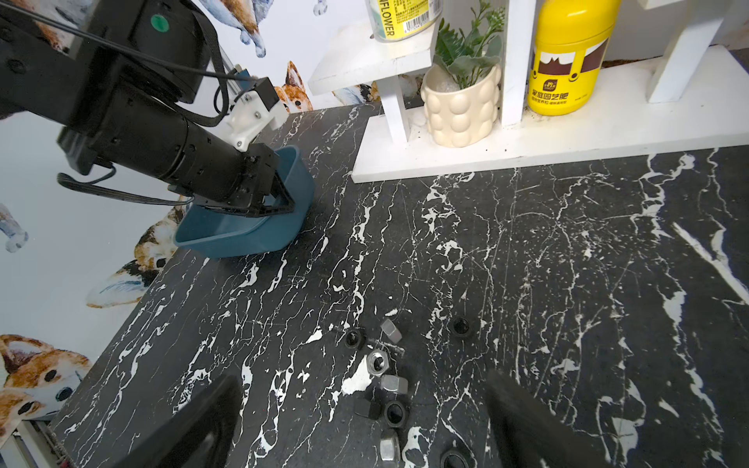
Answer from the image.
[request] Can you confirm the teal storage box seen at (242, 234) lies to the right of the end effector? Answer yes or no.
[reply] No.
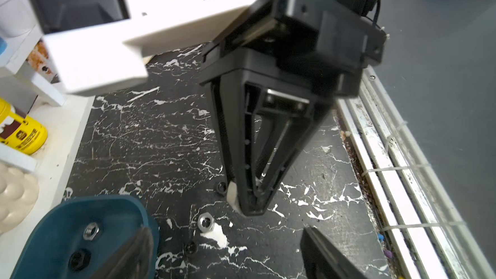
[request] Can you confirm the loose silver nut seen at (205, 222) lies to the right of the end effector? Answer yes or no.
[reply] No.
